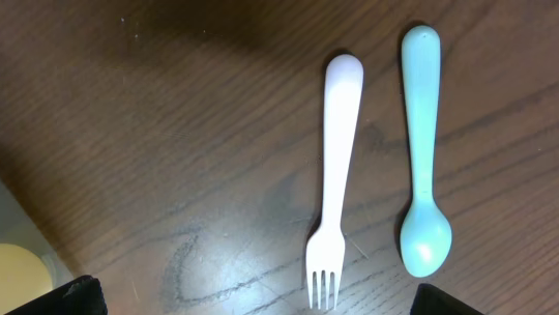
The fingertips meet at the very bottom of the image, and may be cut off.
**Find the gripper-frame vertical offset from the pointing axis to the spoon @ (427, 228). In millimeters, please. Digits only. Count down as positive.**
42

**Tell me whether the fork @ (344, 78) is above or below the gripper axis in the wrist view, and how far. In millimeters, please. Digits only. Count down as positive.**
-47

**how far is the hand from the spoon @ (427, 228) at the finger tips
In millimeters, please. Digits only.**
161

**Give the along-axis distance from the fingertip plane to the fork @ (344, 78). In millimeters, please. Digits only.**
129

